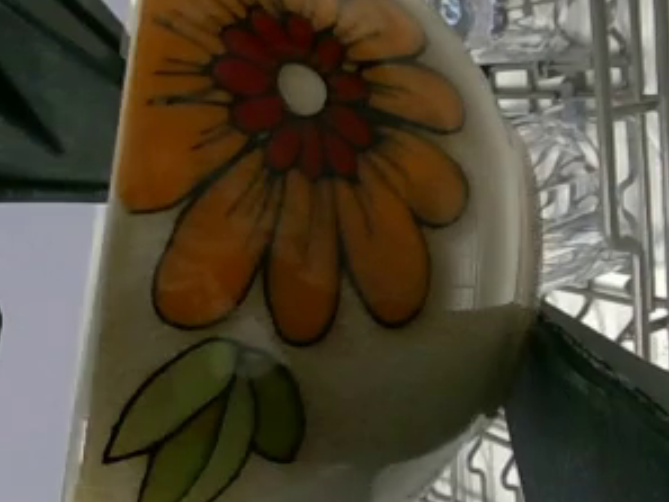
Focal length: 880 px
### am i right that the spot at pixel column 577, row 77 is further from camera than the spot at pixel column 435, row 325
Yes

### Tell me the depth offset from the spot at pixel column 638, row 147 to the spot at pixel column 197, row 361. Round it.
About -0.31 meters

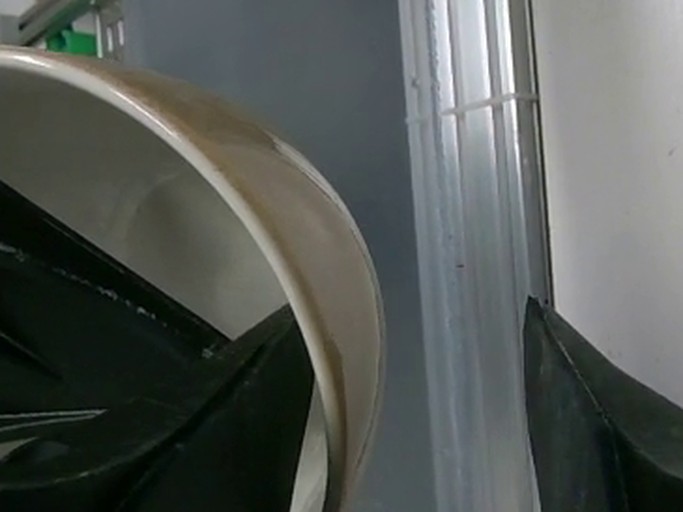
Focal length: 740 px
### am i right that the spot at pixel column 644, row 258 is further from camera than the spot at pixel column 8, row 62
Yes

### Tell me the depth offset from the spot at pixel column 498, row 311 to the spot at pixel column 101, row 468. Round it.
About -0.37 meters

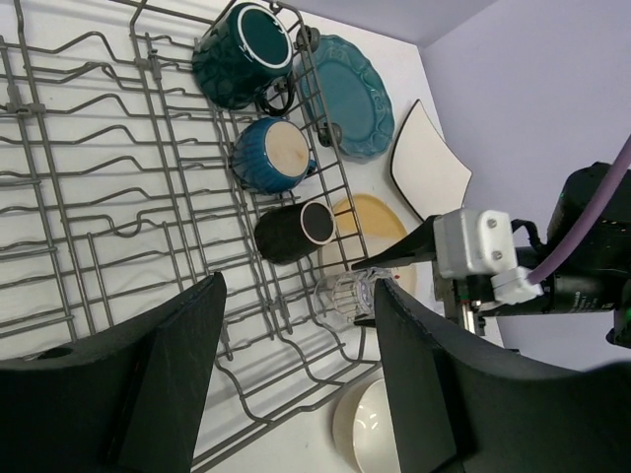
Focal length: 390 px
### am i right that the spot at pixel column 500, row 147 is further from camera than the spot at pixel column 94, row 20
Yes

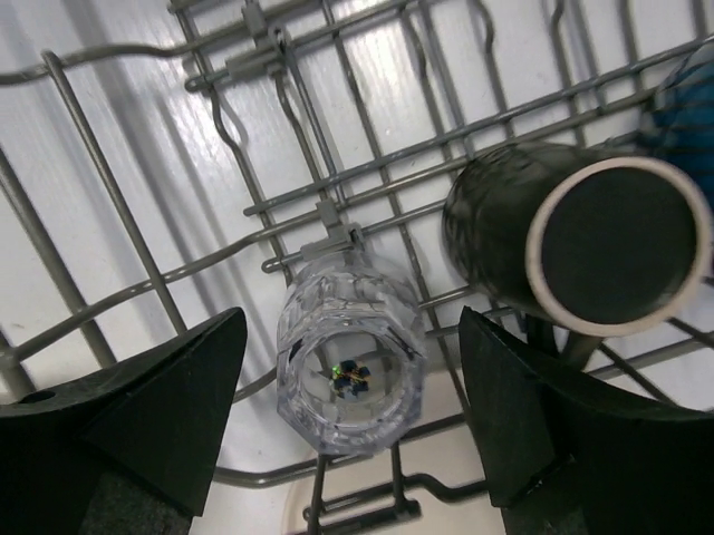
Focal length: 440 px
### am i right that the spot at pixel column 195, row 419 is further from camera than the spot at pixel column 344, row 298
No

